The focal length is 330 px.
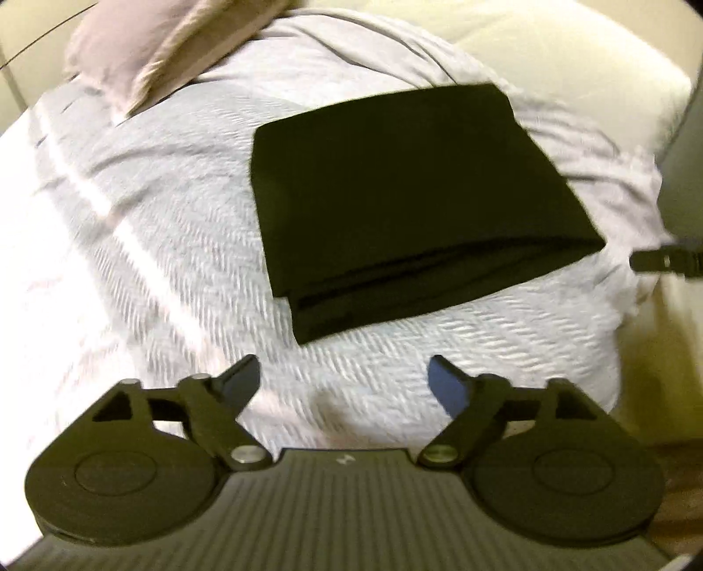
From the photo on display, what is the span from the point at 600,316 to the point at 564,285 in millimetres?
51

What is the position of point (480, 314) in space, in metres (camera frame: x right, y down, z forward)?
(0.110, 0.021, 0.266)

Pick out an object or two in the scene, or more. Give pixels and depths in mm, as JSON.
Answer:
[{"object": "black garment", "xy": [409, 193], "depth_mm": 292}]

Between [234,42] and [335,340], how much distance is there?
1.971 ft

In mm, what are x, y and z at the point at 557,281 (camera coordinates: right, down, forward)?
(204, -8, 280)

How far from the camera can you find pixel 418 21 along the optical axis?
42.2 centimetres

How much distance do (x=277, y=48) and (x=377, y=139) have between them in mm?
351

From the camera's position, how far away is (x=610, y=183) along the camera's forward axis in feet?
1.10

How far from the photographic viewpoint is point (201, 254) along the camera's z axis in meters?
0.30

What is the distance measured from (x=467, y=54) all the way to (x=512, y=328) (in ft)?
1.48

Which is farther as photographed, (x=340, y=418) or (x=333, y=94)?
(x=333, y=94)

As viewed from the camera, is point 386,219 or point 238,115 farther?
point 238,115

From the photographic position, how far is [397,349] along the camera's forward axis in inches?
10.09

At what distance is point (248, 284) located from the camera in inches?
11.21

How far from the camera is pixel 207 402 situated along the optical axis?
83 mm

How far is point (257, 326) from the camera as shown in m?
0.27

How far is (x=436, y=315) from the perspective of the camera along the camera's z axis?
26.9cm

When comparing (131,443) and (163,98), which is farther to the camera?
(163,98)
